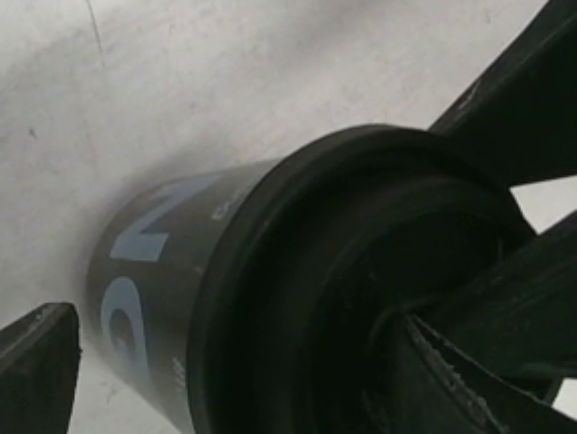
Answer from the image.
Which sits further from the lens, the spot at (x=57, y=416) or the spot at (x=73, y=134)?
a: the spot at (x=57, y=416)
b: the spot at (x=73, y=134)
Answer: b
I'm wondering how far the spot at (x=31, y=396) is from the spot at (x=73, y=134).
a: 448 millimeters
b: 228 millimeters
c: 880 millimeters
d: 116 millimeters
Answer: d
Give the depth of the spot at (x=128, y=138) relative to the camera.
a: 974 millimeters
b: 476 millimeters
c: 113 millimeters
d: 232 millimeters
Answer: d
